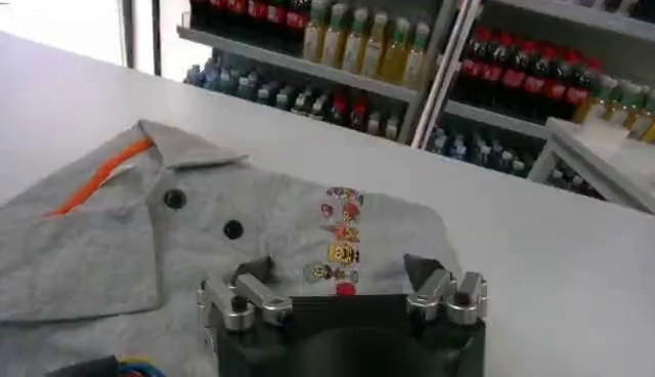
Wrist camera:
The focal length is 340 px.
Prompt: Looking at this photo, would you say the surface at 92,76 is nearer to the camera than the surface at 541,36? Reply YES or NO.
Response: YES.

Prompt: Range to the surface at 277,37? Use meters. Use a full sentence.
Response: The depth at the surface at 277,37 is 1.22 metres.

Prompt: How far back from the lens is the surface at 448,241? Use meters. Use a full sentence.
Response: The range from the camera to the surface at 448,241 is 0.32 metres.

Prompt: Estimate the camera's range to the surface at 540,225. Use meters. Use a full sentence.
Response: From the look of it, the surface at 540,225 is 0.39 metres from the camera.

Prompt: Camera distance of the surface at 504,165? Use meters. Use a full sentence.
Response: In this image, the depth of the surface at 504,165 is roughly 1.24 metres.

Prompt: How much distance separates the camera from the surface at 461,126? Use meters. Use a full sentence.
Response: The depth at the surface at 461,126 is 1.39 metres.

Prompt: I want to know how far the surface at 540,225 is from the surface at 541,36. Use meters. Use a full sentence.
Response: Going straight from the surface at 540,225 to the surface at 541,36 covers 1.25 metres.

